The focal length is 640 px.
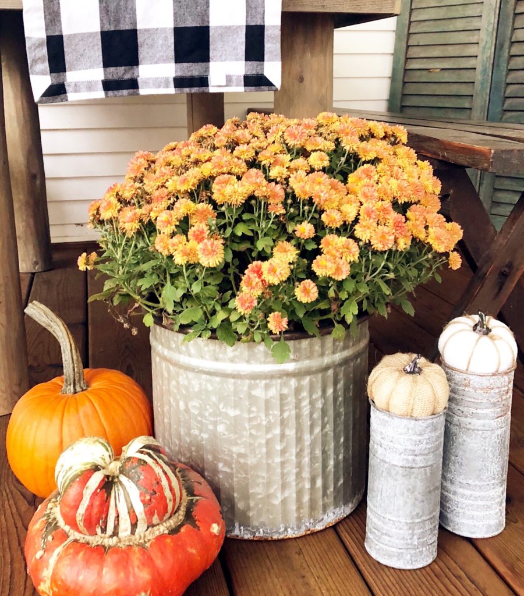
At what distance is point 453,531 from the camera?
1040 mm

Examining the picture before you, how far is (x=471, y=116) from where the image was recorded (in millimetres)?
2729

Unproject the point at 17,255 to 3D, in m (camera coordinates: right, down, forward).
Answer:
(-0.53, -0.09, 1.37)

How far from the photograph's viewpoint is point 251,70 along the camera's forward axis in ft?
3.84

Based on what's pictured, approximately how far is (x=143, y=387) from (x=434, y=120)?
3.86 feet

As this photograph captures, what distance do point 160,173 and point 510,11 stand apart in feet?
7.01

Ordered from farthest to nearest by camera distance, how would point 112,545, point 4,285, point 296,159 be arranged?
1. point 4,285
2. point 296,159
3. point 112,545

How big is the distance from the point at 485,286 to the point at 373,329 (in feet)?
2.10

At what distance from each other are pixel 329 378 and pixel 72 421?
1.52 ft

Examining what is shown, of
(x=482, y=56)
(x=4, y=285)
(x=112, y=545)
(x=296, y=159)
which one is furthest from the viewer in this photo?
(x=482, y=56)

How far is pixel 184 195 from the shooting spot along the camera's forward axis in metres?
0.95

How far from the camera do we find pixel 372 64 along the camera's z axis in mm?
3025

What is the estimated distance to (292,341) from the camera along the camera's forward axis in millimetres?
938

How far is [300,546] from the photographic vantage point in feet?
3.35

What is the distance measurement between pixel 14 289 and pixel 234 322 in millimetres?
676

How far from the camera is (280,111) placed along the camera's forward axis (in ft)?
4.29

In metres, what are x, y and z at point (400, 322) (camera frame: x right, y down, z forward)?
(0.44, 0.08, 2.03)

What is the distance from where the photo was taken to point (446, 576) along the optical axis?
0.95m

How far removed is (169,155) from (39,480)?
2.01 feet

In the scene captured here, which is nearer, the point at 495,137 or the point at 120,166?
the point at 495,137

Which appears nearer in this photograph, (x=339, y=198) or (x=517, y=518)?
(x=339, y=198)

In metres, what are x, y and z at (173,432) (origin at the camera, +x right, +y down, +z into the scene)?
(-0.15, 0.22, 1.06)

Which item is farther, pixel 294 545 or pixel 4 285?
pixel 4 285
